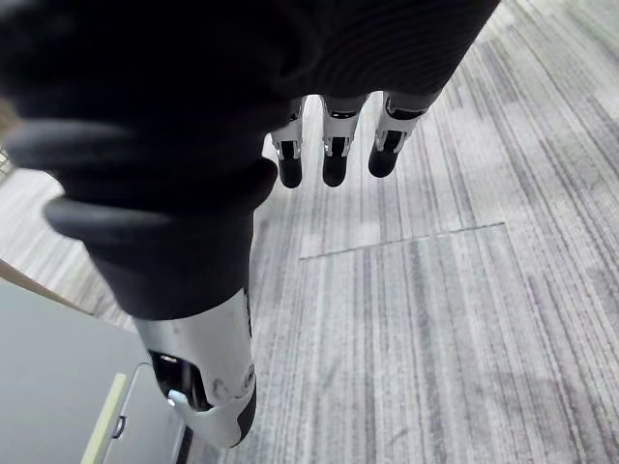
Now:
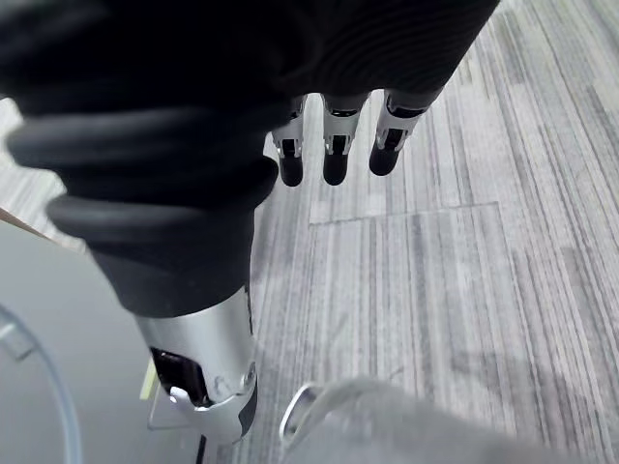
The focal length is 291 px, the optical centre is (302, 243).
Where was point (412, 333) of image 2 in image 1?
[416, 381]
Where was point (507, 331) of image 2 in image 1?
[534, 376]
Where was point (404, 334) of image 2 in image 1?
[407, 384]
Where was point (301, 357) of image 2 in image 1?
[286, 415]
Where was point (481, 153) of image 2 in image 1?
[479, 173]
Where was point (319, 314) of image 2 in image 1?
[308, 361]
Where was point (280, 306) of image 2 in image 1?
[265, 353]
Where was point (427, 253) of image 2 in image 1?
[429, 284]
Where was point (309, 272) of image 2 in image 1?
[298, 311]
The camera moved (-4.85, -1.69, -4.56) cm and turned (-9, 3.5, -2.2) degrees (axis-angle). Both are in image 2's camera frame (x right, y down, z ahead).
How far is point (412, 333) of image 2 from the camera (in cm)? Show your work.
Same point in image 1: (416, 381)
Lens distortion: small
With the camera's turn undone = (416, 381) rotated by (9, -3.5, 2.2) degrees = (386, 330)
Shift in x = 386 - 412 = -26 px
Pixels from centre = 386 - 302 = 84 px
Depth = (focal length * move right - pixels from centre * move ahead) / shift = (291 * (-4.85) - 84 * (-4.56)) / (-26) = (-1411.35 - (-383.04)) / (-26) = -1028.31 / (-26) = 39.6 cm
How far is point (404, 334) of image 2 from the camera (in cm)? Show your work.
Same point in image 1: (407, 384)
Lens distortion: small
With the camera's turn undone = (407, 384) rotated by (9, -3.5, 2.2) degrees = (378, 332)
Shift in x = 378 - 404 = -26 px
Pixels from centre = 378 - 302 = 76 px
Depth = (focal length * move right - pixels from centre * move ahead) / shift = (291 * (-4.85) - 76 * (-4.56)) / (-26) = (-1411.35 - (-346.56)) / (-26) = -1064.79 / (-26) = 41.0 cm
